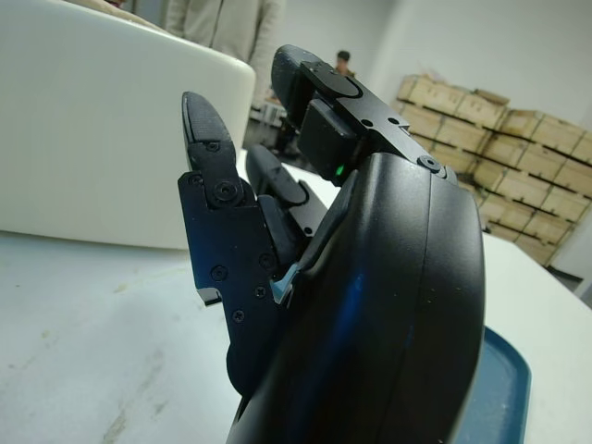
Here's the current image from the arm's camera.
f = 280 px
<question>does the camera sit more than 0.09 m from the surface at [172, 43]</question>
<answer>yep</answer>
